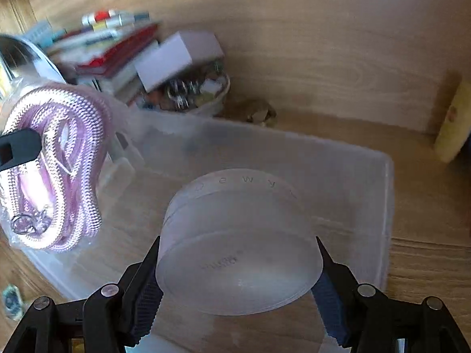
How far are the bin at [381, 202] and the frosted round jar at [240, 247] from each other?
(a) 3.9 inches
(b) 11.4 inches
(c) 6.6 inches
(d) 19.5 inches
(a)
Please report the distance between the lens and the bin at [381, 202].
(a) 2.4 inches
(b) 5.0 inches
(b)
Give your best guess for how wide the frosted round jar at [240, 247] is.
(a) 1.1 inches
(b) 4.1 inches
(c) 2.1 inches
(c)
